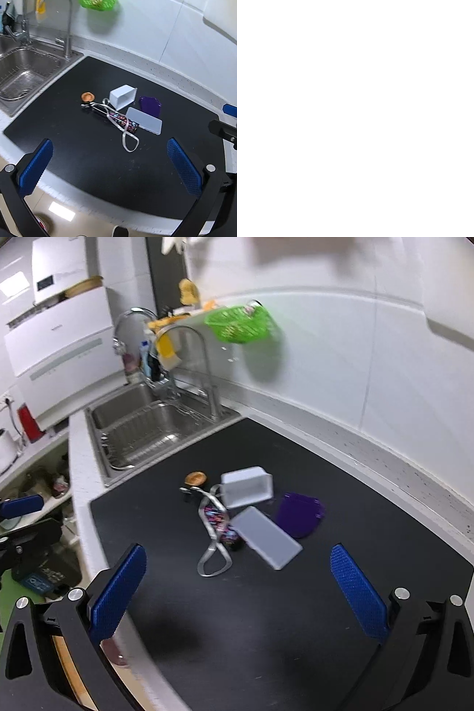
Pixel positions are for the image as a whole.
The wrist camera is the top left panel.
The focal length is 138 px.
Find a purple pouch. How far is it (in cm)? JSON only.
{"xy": [149, 106], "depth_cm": 41.0}
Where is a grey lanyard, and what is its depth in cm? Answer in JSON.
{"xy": [124, 128], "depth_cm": 33.7}
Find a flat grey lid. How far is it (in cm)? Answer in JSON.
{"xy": [144, 120], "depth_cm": 36.8}
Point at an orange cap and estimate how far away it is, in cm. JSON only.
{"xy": [88, 96], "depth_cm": 38.3}
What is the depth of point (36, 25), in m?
0.62
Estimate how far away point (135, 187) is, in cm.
24.4
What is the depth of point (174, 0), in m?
0.34
